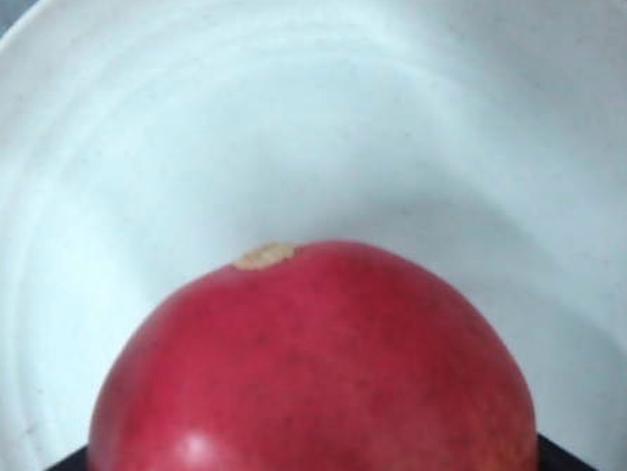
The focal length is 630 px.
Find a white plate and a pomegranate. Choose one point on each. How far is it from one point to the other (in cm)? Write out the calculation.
White plate: at (277, 107), depth ≈ 16.4 cm
Pomegranate: at (312, 437), depth ≈ 8.3 cm
Offset in the image plane ≈ 6.9 cm
Depth offset = 16.4 − 8.3 = 8.1 cm
Distance = √(offset in the image plane² + depth offset²) = √(6.9² + 8.1²) = 10.6 cm
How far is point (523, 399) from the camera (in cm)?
10.3
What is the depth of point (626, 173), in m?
0.145
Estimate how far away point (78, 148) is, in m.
0.167
